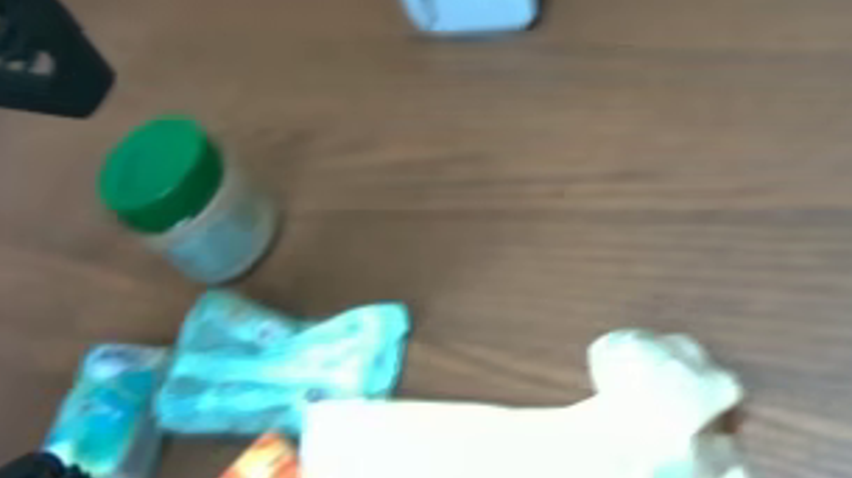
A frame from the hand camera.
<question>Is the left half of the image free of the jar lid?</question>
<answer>No.</answer>
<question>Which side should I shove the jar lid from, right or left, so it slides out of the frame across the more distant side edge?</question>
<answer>Left.</answer>
